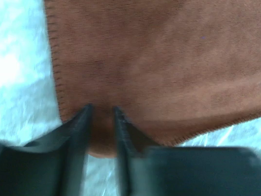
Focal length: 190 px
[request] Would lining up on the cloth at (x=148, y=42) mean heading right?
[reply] yes
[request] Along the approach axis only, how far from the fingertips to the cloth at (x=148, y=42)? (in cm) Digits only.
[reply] 3.6
